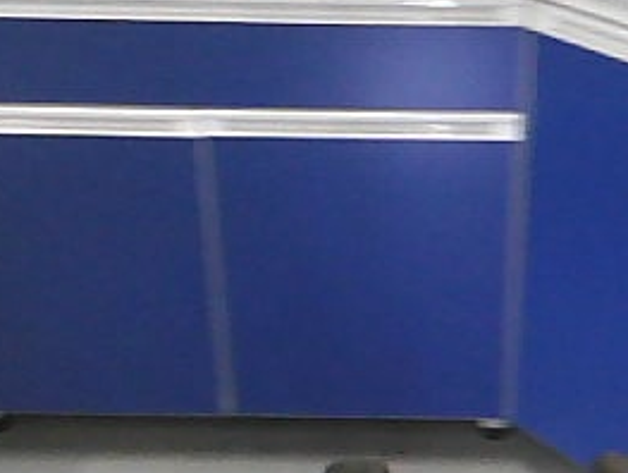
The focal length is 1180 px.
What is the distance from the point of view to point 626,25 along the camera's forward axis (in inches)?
47.32

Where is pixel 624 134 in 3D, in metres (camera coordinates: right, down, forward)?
(0.336, -0.111, 1.255)

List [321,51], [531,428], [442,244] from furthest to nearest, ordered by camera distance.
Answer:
[531,428]
[442,244]
[321,51]

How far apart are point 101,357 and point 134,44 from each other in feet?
1.537

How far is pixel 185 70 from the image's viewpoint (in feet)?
4.735

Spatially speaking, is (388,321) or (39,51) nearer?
(39,51)

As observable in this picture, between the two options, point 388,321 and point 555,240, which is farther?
point 388,321

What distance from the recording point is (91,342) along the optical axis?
1669 millimetres

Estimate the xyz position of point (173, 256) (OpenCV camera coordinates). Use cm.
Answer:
(-18.1, 2.7, 157.8)

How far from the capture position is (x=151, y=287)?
160.8 centimetres

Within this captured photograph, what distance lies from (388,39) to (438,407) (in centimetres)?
53.7

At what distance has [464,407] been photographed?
1620mm

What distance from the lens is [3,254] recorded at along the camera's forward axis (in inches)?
63.82

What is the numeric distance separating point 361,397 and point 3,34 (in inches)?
25.67

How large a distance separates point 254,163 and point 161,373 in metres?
0.365

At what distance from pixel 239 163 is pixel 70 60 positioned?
0.229 m

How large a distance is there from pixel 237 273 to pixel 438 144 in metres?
0.329

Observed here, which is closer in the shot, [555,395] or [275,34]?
[275,34]

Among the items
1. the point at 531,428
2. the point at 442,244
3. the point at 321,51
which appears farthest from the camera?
the point at 531,428

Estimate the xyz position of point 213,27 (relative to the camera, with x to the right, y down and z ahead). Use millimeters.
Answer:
(-114, -243, 1409)

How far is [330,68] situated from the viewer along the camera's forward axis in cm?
140.8

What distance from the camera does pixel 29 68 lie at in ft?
4.848

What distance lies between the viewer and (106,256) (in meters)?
1.596
